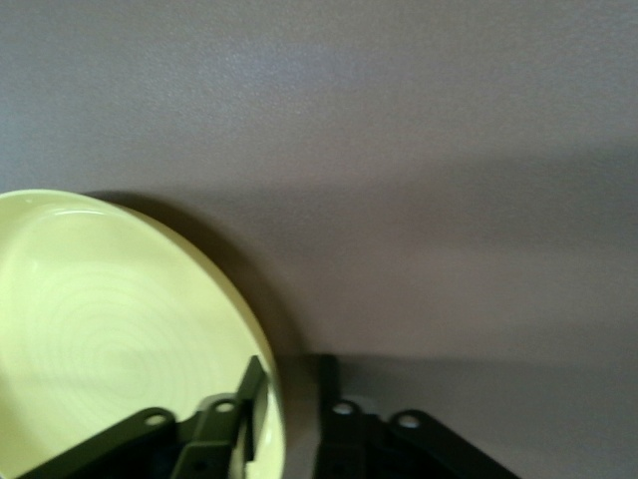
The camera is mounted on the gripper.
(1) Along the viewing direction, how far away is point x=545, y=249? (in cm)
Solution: about 12.7 centimetres
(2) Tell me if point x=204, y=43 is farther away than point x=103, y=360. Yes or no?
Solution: no
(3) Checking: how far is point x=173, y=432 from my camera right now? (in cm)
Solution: about 11.2 centimetres
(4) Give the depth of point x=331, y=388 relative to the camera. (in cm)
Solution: about 13.2 centimetres
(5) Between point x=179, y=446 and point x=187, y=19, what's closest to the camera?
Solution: point x=179, y=446
